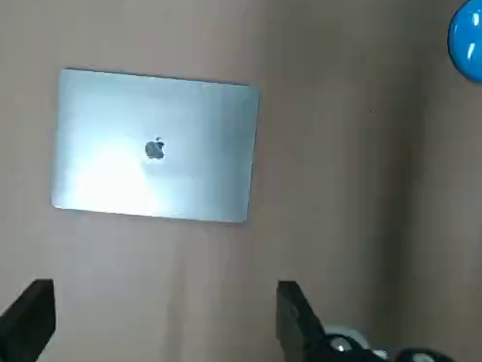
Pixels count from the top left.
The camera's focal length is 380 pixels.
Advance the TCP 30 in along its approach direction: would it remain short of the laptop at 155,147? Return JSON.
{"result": false}
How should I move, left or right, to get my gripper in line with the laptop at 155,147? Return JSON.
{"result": "left"}
